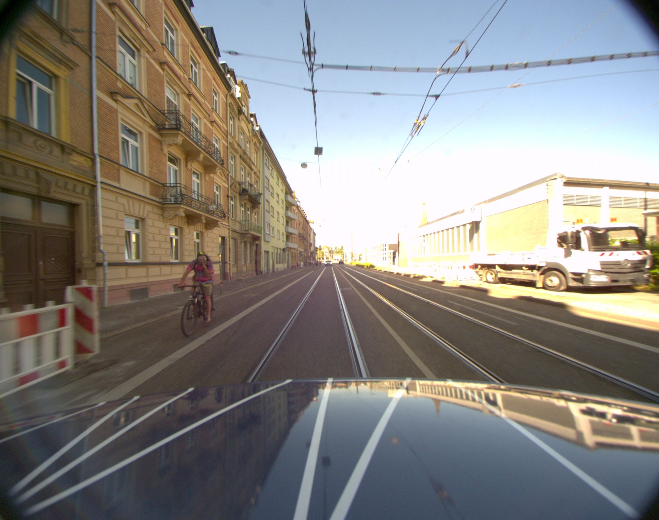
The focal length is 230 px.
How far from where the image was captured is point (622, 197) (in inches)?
527

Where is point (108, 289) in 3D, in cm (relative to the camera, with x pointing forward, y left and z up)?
(809, 777, -94)

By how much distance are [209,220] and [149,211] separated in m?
3.63

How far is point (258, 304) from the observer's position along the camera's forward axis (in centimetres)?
900

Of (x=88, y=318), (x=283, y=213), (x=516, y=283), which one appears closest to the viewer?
(x=88, y=318)

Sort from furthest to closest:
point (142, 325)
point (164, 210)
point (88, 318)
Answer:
point (164, 210) > point (142, 325) > point (88, 318)

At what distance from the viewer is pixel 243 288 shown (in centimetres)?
1400

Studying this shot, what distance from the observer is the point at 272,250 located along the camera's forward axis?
3063 centimetres

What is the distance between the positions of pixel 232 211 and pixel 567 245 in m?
20.5

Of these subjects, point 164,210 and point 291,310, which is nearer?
point 291,310

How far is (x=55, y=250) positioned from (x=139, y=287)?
2.96 m

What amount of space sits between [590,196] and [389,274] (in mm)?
15358

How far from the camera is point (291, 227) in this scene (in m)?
41.7

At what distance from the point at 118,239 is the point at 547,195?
68.0 ft

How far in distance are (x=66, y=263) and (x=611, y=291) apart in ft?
62.9

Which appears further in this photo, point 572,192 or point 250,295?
point 572,192

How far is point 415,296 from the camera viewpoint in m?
10.2

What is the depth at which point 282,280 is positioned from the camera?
19.7 meters

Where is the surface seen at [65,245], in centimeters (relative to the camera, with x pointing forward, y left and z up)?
(701, 803, 50)

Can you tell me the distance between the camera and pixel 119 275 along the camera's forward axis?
8479 millimetres

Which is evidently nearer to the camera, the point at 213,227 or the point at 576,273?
the point at 576,273

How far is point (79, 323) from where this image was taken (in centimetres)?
332

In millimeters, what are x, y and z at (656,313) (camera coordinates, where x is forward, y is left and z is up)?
(6273, -8842, -1385)
